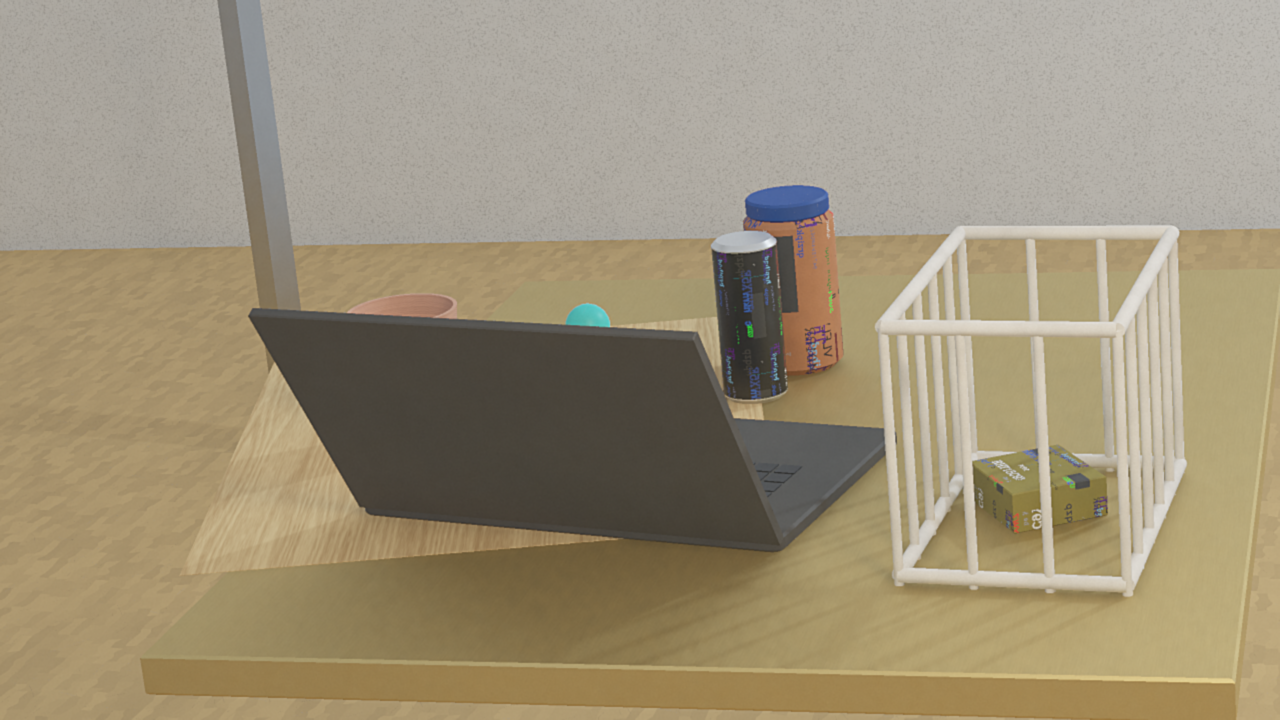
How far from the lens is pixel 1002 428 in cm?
209.8

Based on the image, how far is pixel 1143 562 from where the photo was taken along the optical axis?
179.4 centimetres

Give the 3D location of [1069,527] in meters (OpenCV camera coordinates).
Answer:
(0.299, 0.117, 1.887)

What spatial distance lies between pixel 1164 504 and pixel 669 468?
34.6 cm

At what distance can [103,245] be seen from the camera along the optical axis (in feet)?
19.139

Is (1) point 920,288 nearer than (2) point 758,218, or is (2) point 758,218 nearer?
(1) point 920,288

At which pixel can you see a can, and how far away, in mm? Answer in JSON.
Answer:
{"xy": [749, 317], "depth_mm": 2182}

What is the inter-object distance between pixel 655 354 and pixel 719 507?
0.158 meters

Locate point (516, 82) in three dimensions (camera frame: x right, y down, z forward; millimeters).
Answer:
(-249, -560, 5465)

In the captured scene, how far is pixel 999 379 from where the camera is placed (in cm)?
221.3

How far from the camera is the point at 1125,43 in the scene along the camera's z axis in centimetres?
511.4

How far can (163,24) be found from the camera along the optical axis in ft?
18.481

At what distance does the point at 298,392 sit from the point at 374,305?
265mm

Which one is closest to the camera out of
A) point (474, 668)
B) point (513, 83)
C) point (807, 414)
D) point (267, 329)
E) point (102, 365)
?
point (474, 668)

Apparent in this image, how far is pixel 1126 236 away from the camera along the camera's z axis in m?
1.925

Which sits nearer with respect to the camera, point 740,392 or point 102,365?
point 740,392

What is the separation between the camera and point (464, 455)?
193.4cm

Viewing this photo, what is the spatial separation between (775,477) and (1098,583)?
0.313 m

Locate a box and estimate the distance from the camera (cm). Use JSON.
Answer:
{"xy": [1019, 489], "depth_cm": 188.4}
